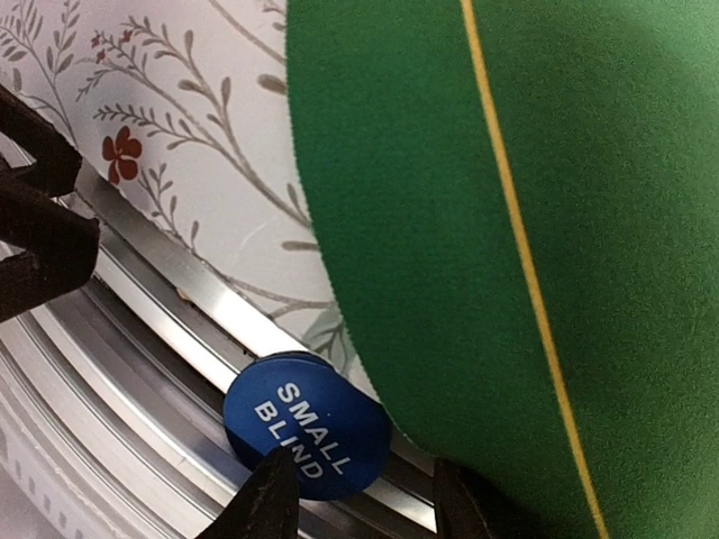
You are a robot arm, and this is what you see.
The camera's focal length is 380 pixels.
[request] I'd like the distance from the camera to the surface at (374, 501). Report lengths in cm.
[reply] The surface at (374, 501) sits 10.3 centimeters from the camera.
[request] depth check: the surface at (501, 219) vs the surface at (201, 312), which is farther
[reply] For the surface at (501, 219) versus the surface at (201, 312), the deeper object is the surface at (201, 312).
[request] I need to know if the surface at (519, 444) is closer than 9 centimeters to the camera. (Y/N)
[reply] Y
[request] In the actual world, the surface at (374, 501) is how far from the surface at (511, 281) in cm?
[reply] In the real scene, the surface at (374, 501) and the surface at (511, 281) are separated by 8.4 centimeters, point to point.
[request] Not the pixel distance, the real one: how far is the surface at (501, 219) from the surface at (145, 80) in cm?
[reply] Taking depth into account, the surface at (501, 219) and the surface at (145, 80) are 8.6 centimeters apart.
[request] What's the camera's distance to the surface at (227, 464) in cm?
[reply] In this image, the depth of the surface at (227, 464) is roughly 9.4 centimeters.
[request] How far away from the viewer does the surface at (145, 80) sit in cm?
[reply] In camera coordinates, the surface at (145, 80) has a depth of 7.6 centimeters.
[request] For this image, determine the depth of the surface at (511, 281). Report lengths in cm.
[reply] The distance from the camera to the surface at (511, 281) comes out to 6.1 centimeters.
